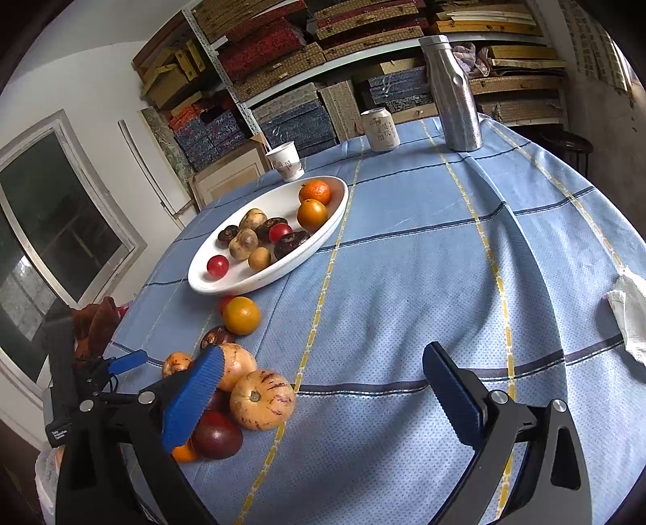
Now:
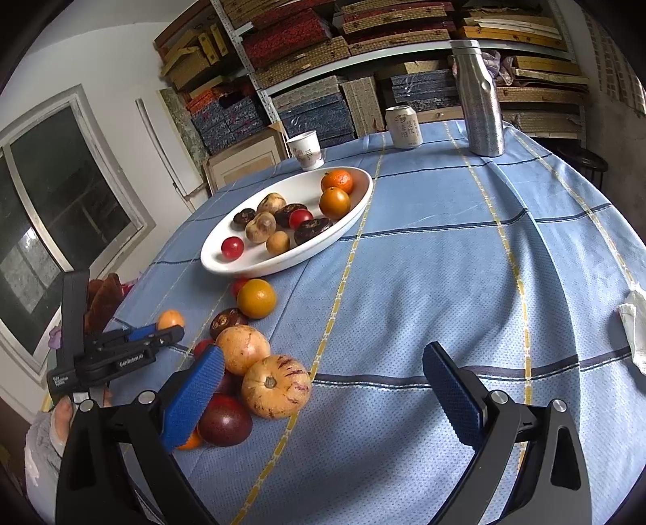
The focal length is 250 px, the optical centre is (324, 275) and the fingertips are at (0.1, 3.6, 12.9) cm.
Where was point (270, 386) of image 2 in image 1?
[254, 400]
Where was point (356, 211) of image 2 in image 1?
[333, 220]
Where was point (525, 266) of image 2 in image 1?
[505, 261]
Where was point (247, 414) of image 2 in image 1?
[237, 428]
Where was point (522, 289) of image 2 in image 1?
[502, 286]
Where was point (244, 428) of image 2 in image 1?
[235, 441]
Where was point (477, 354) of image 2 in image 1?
[454, 357]
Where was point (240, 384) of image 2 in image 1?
[228, 400]
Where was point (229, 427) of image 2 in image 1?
[220, 441]
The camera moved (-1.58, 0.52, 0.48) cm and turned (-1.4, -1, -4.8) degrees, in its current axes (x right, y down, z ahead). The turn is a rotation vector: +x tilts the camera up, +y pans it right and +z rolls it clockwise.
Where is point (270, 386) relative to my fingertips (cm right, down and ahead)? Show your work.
In image 1: (254, 400)
Lens distortion: too large to triangulate
Depth ≈ 14.2 cm
Right of the camera ≈ -3.4 cm
Down from the camera ≈ 7.0 cm
From the fingertips = (right, down, depth) - fingertips = (-3.4, 7.0, 14.2) - (0.1, 3.6, 12.9) = (-3.5, 3.4, 1.3) cm
Is that point where the fingertips would close? no
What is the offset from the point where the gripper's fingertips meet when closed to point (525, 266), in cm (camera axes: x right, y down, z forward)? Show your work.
In image 1: (505, 261)
Lens distortion: too large to triangulate
Depth ≈ 15.5 cm
Right of the camera ≈ 16.5 cm
Down from the camera ≈ -0.8 cm
From the fingertips = (right, down, depth) - fingertips = (16.5, -0.8, 15.5) - (0.1, 3.6, 12.9) = (16.4, -4.4, 2.6) cm
Is that point where the fingertips would close? no
